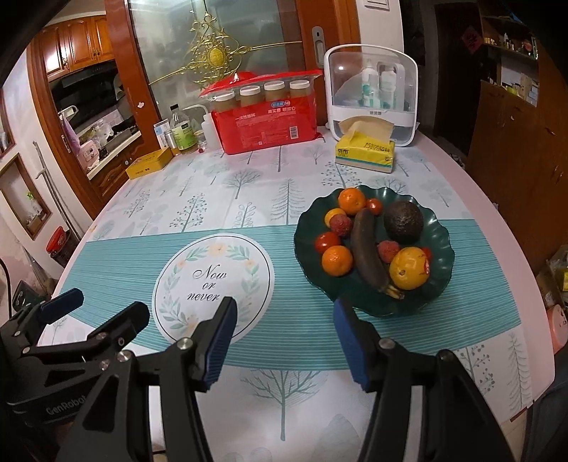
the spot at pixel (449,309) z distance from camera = 22.0 centimeters
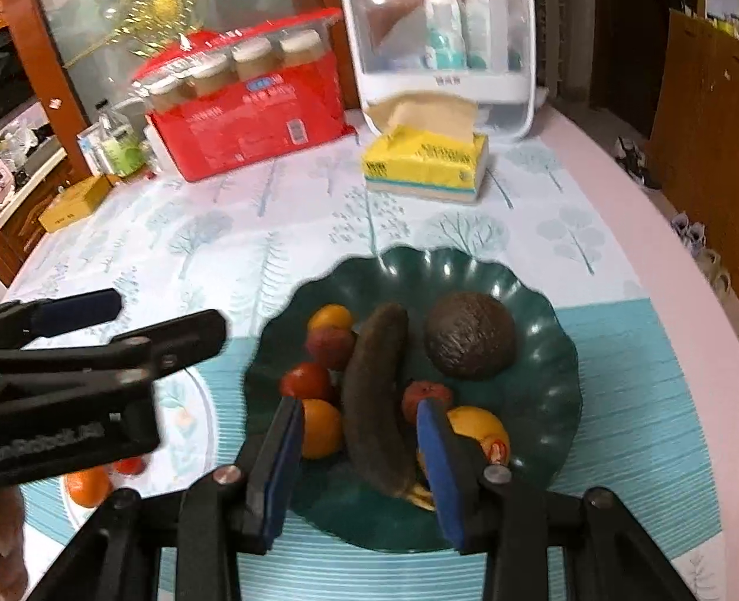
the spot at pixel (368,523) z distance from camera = 18.5 centimeters
